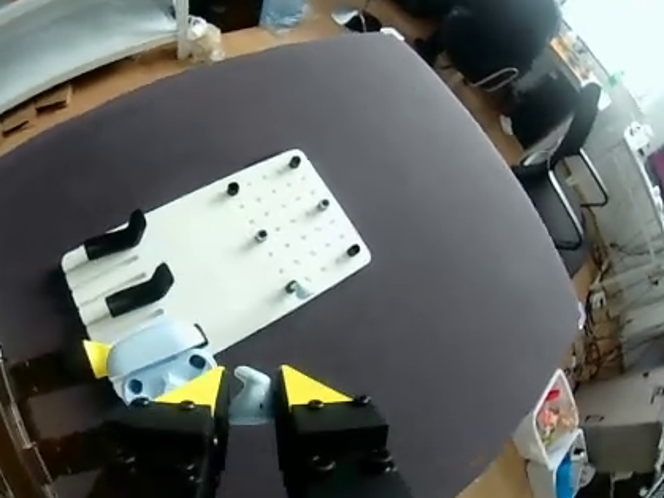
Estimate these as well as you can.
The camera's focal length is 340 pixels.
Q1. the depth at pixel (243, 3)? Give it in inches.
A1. 52.2

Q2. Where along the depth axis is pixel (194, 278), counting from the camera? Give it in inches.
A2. 11.8

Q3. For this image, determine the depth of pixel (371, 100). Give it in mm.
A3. 474

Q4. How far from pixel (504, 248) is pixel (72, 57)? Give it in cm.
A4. 165.6

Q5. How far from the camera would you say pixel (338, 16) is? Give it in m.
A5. 1.756

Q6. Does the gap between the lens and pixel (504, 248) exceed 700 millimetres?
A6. no

